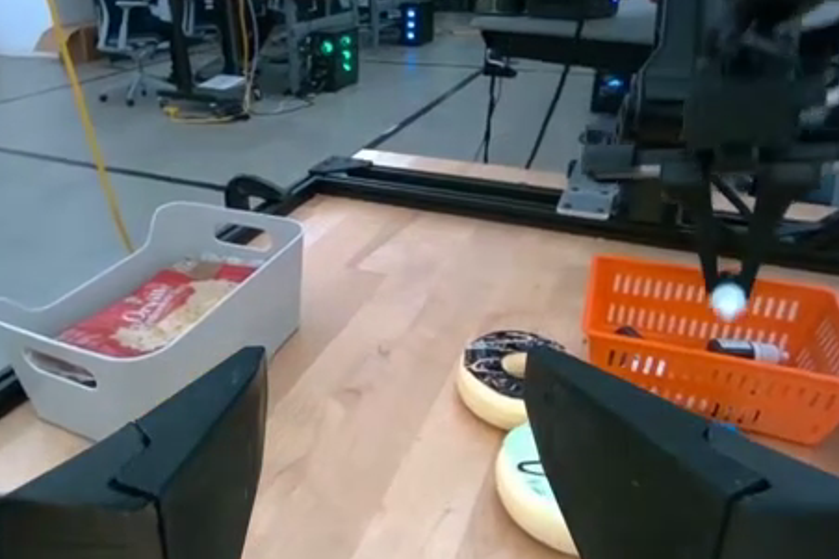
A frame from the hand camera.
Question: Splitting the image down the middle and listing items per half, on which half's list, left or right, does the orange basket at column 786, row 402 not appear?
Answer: left

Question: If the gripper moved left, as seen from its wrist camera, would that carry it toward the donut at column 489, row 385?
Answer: no

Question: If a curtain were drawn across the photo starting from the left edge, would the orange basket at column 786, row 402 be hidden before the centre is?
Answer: no

